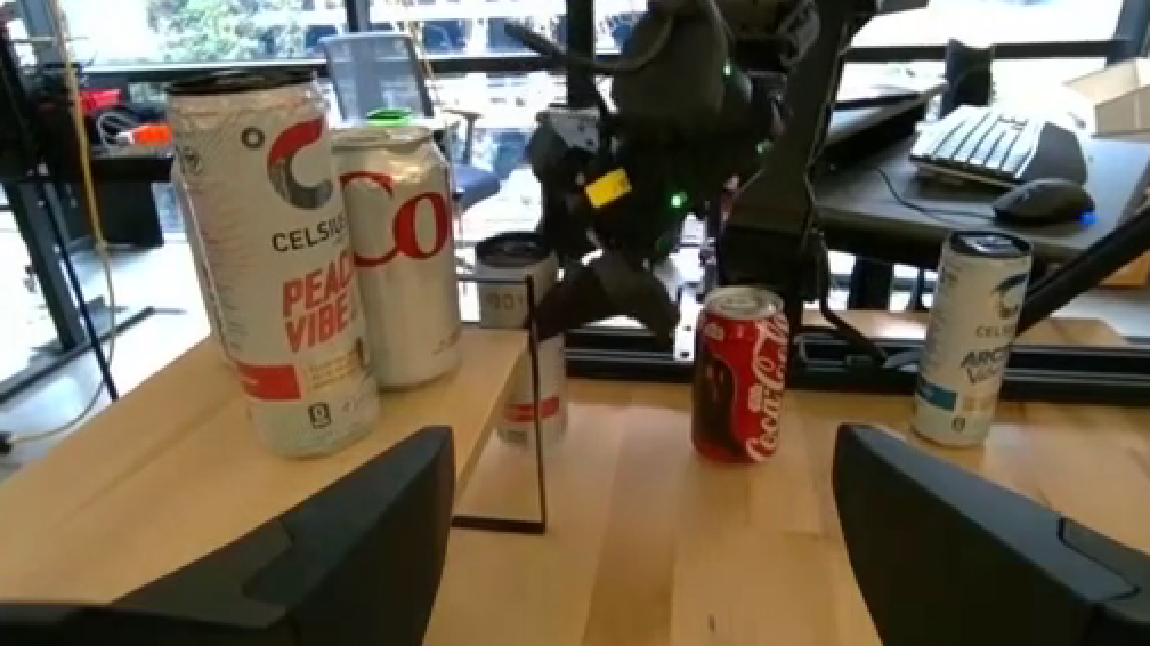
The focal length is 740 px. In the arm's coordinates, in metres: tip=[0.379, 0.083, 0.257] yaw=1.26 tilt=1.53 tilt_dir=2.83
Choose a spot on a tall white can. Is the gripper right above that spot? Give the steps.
Tall white can: at (270, 249)
Going straight down, the gripper lands: below the image
Gap right in the image ≈ -0.123 m
Gap up in the image ≈ 0.176 m
Image right, in the arm's axes = (cos(yaw), sin(yaw)) = (cos(1.26), sin(1.26)) = (0.306, 0.952)
Image up, in the arm's axes = (-sin(yaw), cos(yaw)) = (-0.952, 0.306)
Move = gap right × image right + gap up × image up = -0.123 × (0.306, 0.952) + 0.176 × (-0.952, 0.306) = (-0.205, -0.063) m
New position = tip + move = (0.379, 0.083) + (-0.205, -0.063) = (0.174, 0.020) m
Length of the move = √((-0.205)² + (-0.063)²) = 0.214 m
Lined up (within 0.02 m)? 0.214 ≥ 0.02, so no
